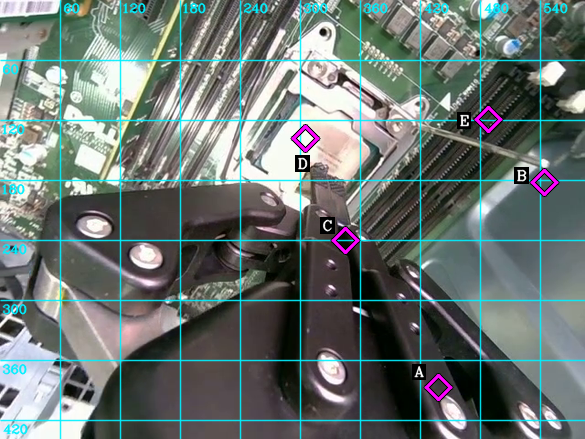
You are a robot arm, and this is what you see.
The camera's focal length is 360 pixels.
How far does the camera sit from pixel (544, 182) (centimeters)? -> 17.4
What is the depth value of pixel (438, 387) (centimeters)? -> 6.9
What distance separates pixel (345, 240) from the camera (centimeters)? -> 12.2
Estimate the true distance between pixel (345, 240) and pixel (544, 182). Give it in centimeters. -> 12.0
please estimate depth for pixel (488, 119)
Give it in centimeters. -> 17.1
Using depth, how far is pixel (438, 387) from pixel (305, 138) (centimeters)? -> 12.7
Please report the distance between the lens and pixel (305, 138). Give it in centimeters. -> 17.3
